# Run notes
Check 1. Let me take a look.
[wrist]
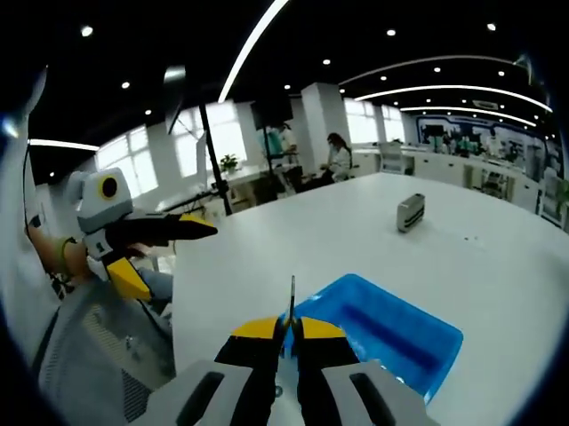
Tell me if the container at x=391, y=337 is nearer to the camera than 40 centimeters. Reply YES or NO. YES
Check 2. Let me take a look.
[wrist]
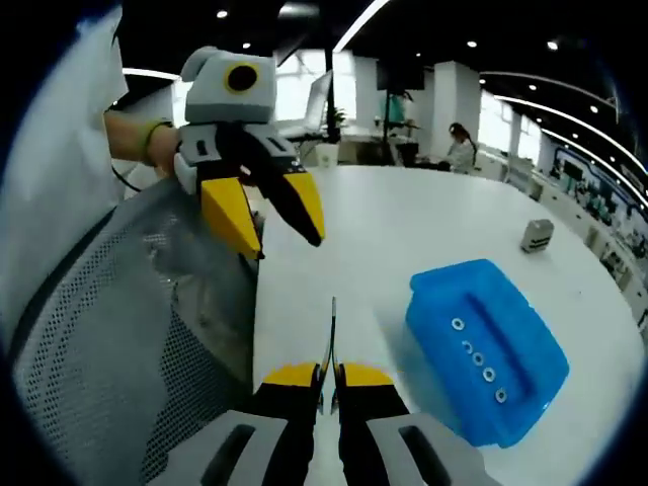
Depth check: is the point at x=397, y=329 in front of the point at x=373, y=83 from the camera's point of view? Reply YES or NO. YES
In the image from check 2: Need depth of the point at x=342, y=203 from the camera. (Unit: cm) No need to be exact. Roughly 42 centimeters from the viewpoint.
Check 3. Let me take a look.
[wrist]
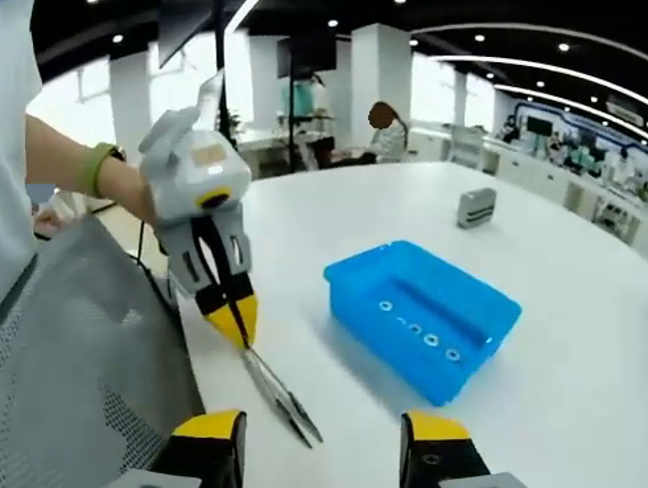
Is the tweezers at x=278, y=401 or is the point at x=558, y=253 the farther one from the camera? That's the point at x=558, y=253.
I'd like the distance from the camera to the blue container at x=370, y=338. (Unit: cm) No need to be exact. 24 centimeters or so.
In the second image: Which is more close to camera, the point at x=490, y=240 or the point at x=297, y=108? The point at x=490, y=240 is closer to the camera.
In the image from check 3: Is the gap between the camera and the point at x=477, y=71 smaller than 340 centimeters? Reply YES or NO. NO
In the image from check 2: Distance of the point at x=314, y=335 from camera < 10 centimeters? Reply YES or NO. NO
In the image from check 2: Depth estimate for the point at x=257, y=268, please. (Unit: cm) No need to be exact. The camera is 27 centimeters from the point at x=257, y=268.
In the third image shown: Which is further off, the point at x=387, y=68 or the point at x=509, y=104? the point at x=509, y=104
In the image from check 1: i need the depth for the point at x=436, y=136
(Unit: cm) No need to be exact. I'd say 322 centimeters.
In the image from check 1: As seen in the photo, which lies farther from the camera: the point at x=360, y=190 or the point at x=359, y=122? The point at x=359, y=122 is further.
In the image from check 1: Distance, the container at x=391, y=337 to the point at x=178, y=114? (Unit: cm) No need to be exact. Around 95 centimeters.
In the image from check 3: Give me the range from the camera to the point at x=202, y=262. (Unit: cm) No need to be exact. 22 centimeters.
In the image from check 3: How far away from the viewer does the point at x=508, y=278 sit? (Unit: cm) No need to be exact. The camera is 35 centimeters from the point at x=508, y=278.
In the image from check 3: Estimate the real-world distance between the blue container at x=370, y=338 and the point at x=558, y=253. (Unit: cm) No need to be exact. approx 49 centimeters
